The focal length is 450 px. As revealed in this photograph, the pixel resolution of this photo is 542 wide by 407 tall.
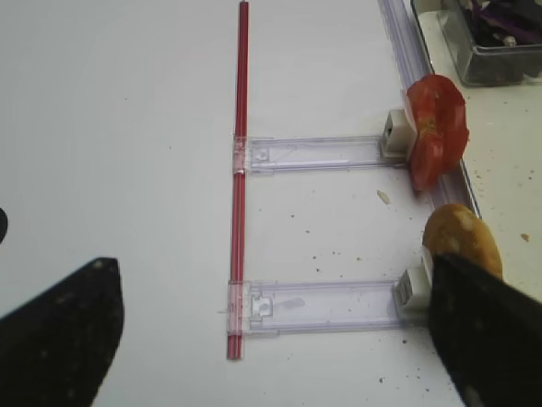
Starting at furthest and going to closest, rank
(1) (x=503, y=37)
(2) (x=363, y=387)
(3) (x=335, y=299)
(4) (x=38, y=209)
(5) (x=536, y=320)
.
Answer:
(1) (x=503, y=37), (4) (x=38, y=209), (3) (x=335, y=299), (2) (x=363, y=387), (5) (x=536, y=320)

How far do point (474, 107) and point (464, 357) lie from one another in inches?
15.21

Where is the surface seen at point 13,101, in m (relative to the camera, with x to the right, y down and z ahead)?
(-0.260, -0.104, 0.458)

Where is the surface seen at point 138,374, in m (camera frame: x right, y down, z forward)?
(-0.091, 0.117, 0.318)

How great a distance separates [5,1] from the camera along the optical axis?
54.6 cm

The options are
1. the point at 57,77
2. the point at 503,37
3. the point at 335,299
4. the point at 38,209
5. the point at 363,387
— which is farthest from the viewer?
the point at 57,77

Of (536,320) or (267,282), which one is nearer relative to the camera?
(536,320)

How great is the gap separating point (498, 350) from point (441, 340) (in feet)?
0.075

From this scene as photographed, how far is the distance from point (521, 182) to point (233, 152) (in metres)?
0.248

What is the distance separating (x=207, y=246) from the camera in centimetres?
36.6

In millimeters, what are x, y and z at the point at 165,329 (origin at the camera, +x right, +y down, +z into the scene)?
(-76, 91, 334)

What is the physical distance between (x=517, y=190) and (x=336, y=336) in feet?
0.642

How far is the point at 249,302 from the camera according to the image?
0.340 meters

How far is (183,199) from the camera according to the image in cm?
39.0

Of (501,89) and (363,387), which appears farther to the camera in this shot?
(501,89)

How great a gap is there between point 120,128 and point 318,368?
0.925 ft

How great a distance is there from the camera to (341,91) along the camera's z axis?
445mm

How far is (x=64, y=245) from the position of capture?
37.3 centimetres

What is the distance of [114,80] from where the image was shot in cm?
46.8

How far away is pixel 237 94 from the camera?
450 millimetres

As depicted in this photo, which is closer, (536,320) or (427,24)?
(536,320)

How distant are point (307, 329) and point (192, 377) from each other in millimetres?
85

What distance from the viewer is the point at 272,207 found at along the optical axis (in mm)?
381
